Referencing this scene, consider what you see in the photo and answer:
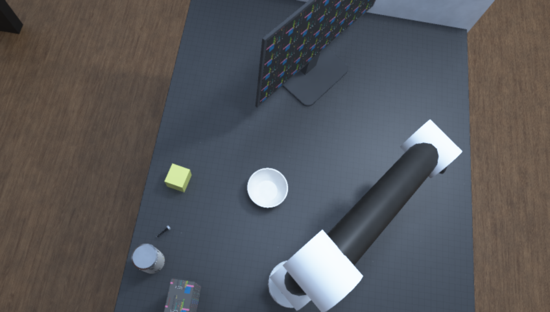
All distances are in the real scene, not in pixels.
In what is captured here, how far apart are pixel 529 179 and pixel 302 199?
1.523 m

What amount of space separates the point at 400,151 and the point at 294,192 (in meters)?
0.378

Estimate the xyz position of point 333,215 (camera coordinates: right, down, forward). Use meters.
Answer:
(0.177, 0.179, 1.294)

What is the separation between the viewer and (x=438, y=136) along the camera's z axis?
99.2 centimetres

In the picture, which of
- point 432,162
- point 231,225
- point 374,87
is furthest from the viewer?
point 374,87

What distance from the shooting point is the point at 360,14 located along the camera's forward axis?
1.383 metres

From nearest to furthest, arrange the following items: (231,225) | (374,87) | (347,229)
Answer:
(347,229)
(231,225)
(374,87)

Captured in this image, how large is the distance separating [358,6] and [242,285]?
89.1 cm

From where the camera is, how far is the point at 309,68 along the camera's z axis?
4.663 ft

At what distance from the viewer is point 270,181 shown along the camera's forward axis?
4.291ft

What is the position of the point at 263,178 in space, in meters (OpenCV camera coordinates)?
(-0.036, 0.068, 1.303)

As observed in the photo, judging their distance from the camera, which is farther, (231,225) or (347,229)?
(231,225)

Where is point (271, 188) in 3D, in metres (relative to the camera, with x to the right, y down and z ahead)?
(-0.011, 0.099, 1.301)

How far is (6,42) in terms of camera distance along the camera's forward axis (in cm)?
220.1

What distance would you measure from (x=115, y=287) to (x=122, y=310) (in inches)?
30.31

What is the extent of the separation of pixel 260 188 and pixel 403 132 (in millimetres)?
510

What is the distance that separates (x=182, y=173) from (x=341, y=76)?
623 millimetres

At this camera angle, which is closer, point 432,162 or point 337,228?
point 337,228

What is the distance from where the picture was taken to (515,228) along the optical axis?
210.9 centimetres

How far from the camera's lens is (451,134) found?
1.423 metres

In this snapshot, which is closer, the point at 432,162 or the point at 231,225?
the point at 432,162

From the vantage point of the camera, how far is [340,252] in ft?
2.434

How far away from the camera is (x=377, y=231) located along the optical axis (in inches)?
32.00
